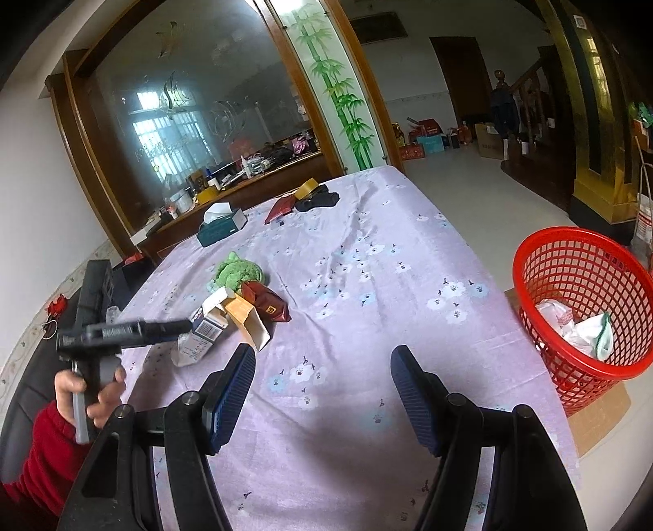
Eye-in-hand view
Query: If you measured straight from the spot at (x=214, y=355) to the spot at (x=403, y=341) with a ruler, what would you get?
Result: ~23.9 centimetres
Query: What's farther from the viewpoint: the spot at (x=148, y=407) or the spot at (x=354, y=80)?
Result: the spot at (x=354, y=80)
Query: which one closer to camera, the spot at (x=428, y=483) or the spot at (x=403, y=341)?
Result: the spot at (x=428, y=483)
